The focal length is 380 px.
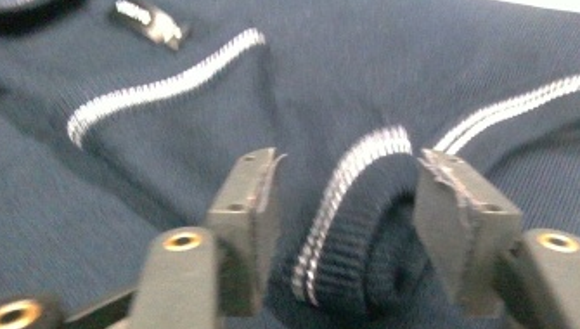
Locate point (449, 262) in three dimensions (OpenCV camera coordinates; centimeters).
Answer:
(3.6, 2.2, 8.2)

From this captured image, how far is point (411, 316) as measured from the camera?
13.4 cm

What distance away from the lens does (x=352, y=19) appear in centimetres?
21.9

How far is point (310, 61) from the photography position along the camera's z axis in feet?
0.681

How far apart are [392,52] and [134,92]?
0.138 meters

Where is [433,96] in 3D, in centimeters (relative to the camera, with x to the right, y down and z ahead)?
(7.1, -3.4, 18.2)

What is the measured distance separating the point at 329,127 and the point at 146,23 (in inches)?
5.55

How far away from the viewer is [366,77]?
0.196m

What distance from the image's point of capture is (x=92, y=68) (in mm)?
233

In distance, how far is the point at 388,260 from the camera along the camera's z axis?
126mm

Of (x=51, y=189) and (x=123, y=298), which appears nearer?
(x=123, y=298)

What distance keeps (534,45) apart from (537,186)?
0.251 feet

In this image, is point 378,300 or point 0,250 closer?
point 378,300

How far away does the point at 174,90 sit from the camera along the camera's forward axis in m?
0.201

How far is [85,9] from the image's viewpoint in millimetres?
260

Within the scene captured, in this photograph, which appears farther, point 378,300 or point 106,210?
point 106,210

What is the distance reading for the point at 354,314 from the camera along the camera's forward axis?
0.421 feet

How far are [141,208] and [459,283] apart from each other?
0.536 feet

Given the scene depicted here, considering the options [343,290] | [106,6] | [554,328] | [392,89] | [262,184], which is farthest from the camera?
[106,6]

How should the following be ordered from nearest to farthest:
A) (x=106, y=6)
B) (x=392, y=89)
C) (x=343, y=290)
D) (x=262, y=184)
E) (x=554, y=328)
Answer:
(x=554, y=328)
(x=262, y=184)
(x=343, y=290)
(x=392, y=89)
(x=106, y=6)

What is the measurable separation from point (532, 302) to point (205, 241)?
0.058 m

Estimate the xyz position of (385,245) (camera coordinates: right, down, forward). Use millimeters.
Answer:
(34, 28, 129)

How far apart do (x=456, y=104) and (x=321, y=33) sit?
89 millimetres
